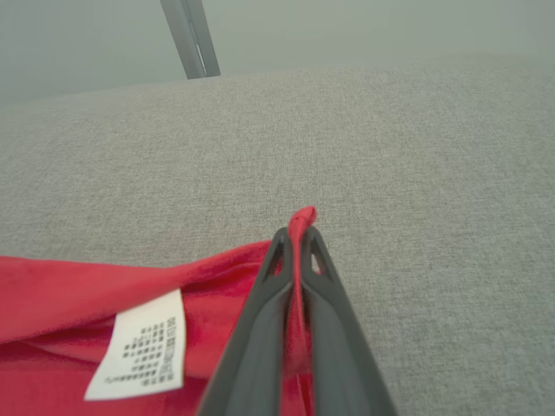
Measured from the camera, the closer of the spot at pixel x=408, y=226 and the spot at pixel x=219, y=109 is the spot at pixel x=408, y=226.
Between the spot at pixel x=488, y=29 and the spot at pixel x=334, y=167, the greater distance from the camera belongs to the spot at pixel x=488, y=29.
In this image, the depth of the spot at pixel x=231, y=228 is roughly 17.7 centimetres.
